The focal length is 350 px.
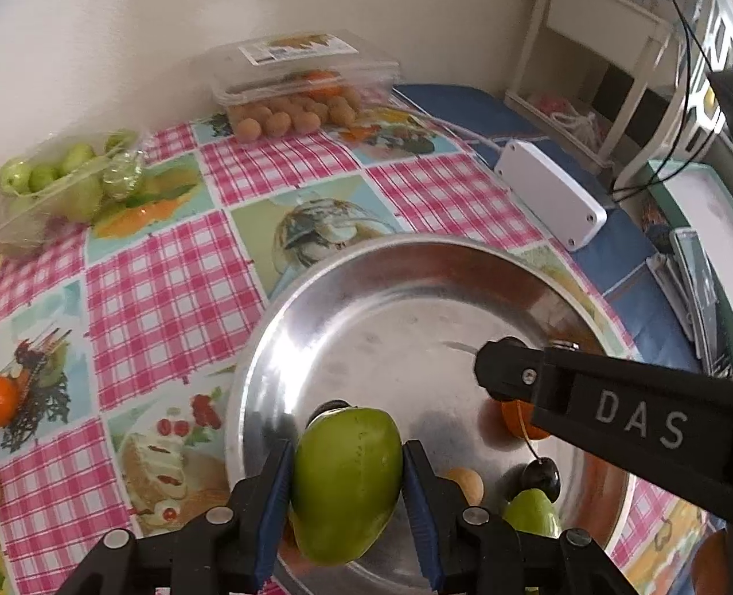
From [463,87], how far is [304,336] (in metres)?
0.521

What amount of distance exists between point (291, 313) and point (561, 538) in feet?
0.509

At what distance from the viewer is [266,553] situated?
0.208ft

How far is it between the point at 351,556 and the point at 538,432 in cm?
12.2

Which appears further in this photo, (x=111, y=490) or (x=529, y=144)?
(x=529, y=144)

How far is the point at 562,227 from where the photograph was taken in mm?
286

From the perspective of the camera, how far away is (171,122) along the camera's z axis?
0.338 m

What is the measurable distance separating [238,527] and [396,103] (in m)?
0.465

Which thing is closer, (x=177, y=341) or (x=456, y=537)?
(x=456, y=537)

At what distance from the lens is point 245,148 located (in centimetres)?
31.9

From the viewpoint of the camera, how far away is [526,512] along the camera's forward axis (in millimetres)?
133

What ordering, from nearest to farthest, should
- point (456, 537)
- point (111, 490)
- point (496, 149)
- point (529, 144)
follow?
1. point (456, 537)
2. point (111, 490)
3. point (529, 144)
4. point (496, 149)

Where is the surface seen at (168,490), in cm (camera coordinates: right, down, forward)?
(-10.4, 9.8, 14.3)

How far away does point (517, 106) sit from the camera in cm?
51.0

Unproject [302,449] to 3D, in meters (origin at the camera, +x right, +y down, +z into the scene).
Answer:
(-0.020, 0.047, 0.101)

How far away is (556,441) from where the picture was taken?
18.4 cm

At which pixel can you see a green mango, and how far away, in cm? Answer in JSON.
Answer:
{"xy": [346, 483], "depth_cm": 9.0}

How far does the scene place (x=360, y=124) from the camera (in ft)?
1.168

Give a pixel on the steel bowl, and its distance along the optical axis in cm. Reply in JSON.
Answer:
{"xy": [394, 273], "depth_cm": 21.9}
